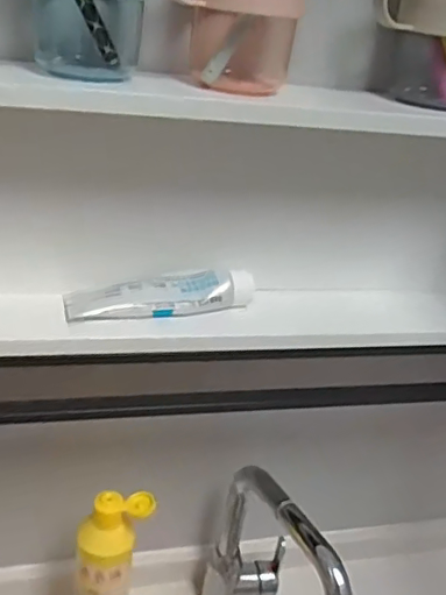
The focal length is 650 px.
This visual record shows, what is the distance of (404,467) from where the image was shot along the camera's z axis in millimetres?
1045

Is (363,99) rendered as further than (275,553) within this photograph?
No

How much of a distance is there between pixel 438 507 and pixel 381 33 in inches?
30.06

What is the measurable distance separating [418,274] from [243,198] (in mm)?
193

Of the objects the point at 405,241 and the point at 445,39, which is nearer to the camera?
the point at 445,39

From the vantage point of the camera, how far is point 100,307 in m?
0.54

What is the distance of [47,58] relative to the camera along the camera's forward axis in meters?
0.45

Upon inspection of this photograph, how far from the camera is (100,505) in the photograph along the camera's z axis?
0.58 m

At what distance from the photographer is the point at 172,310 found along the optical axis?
551mm

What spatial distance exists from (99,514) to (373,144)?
41.6cm

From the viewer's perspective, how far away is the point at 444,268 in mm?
653

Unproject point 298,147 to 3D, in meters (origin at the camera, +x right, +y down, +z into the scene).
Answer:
(0.074, -0.148, 0.638)

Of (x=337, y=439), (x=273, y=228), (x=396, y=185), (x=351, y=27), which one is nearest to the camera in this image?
(x=351, y=27)

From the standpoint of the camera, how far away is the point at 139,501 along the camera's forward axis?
0.59 meters

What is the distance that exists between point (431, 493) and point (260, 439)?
0.27 metres

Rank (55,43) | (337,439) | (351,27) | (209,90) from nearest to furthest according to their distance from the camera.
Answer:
(55,43)
(209,90)
(351,27)
(337,439)

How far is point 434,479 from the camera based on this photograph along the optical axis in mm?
1034

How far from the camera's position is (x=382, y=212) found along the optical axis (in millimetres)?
641

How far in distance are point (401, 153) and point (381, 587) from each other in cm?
56.6

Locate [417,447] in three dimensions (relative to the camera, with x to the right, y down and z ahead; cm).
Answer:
(29.9, 23.0, 103.0)

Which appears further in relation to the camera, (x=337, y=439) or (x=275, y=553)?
(x=337, y=439)

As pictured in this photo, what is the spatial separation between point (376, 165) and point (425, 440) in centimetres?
55.7

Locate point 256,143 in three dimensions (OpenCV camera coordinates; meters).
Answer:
(0.034, -0.155, 0.652)
